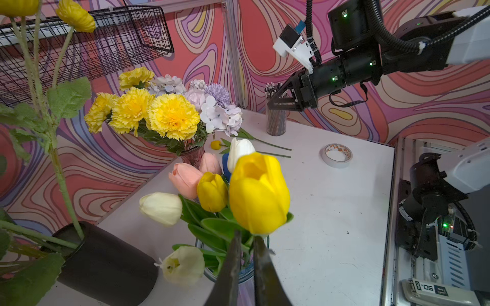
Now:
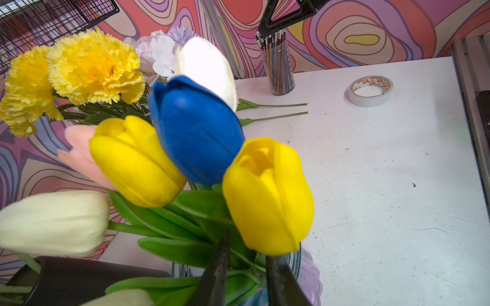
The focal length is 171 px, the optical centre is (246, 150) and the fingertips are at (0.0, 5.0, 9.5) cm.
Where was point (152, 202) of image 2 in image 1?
[214, 210]
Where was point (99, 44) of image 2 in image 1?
[183, 107]
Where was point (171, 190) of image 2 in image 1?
[222, 207]
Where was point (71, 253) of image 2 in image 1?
[167, 223]
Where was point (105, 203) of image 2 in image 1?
[181, 203]
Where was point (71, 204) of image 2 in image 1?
[171, 200]
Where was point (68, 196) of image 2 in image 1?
[169, 196]
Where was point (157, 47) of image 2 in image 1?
[204, 103]
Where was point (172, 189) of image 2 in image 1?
[222, 207]
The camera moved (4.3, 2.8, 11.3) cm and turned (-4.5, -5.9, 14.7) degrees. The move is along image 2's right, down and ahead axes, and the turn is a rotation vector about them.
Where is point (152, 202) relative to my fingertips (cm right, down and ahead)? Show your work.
Match in image 1: (214, 210)
Lens distortion: small
Corrected for the turn = (214, 210) rotated by (4.5, 5.9, -14.7) degrees = (246, 199)
Shift in x = 246 - 152 = 94 px
Pixels from centre = 246 - 246 = 0 px
Depth = (focal length * move right - pixels from centre * move ahead) / shift = (171 * 4.3 - 0 * 11.3) / 94 = (735.3 - 0) / 94 = 735.3 / 94 = 7.8 cm
Right of the camera ≈ -4.3 cm
Down from the camera ≈ 2.2 cm
Offset = (right, down, depth) - fingertips = (-4.3, 2.2, 7.8) - (0.0, 5.0, 9.5) = (-4.3, -2.8, -1.7) cm
Between the fingers? no
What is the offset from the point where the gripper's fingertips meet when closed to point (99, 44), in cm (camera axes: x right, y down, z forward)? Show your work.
Match in image 1: (183, 107)
Lens distortion: small
Corrected for the turn = (183, 107) rotated by (4.5, 5.9, -14.7) degrees = (191, 109)
Shift in x = 191 - 99 = 92 px
Pixels from centre = 191 - 246 = -55 px
Depth = (focal length * move right - pixels from centre * move ahead) / shift = (171 * 4.3 - (-55) * 11.3) / 92 = (735.3 - (-621.5)) / 92 = 1356.8 / 92 = 14.7 cm
Right of the camera ≈ -12.6 cm
Down from the camera ≈ -8.5 cm
Offset = (right, down, depth) - fingertips = (-12.6, -8.5, 14.7) - (0.0, 5.0, 9.5) = (-12.6, -13.5, 5.2) cm
Between the fingers? no
